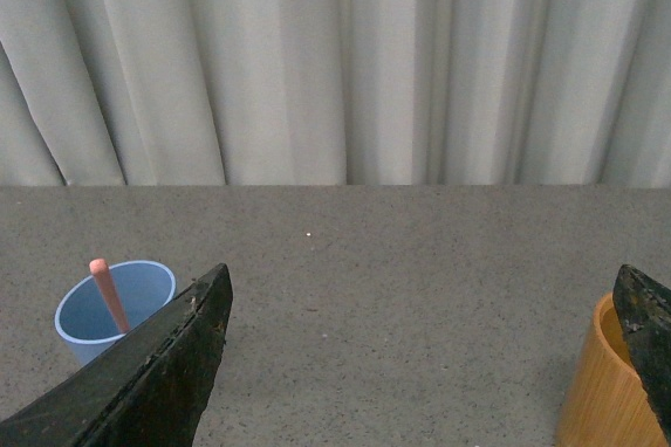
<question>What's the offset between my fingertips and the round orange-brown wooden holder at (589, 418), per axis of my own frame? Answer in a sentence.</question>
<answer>The round orange-brown wooden holder is 5.0 inches to the right, 8.4 inches down and 3.9 inches forward.</answer>
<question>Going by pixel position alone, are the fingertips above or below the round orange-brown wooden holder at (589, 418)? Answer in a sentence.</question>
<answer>The fingertips appear above the round orange-brown wooden holder at (589, 418) in the picture.</answer>
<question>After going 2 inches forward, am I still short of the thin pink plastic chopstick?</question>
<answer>Yes</answer>
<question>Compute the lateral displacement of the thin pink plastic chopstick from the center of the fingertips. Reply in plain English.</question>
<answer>For the thin pink plastic chopstick: 5.5 inches to the left.</answer>
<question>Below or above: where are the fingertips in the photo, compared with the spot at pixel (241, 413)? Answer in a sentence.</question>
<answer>The fingertips appear above the spot at pixel (241, 413) in the photo.</answer>
